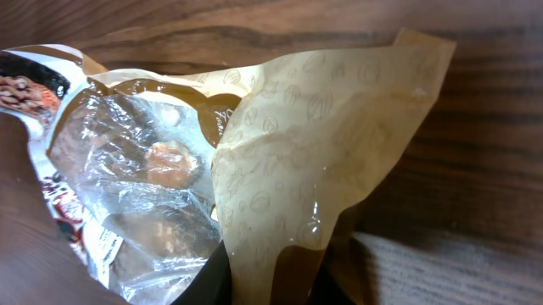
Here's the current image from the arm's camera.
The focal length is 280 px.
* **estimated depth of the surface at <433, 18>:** 0.075 m
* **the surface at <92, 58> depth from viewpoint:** 0.161 m
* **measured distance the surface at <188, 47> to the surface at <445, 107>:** 0.102 m
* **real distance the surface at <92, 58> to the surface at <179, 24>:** 0.075 m
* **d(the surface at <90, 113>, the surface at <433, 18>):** 0.141 m
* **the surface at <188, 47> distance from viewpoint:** 0.122 m
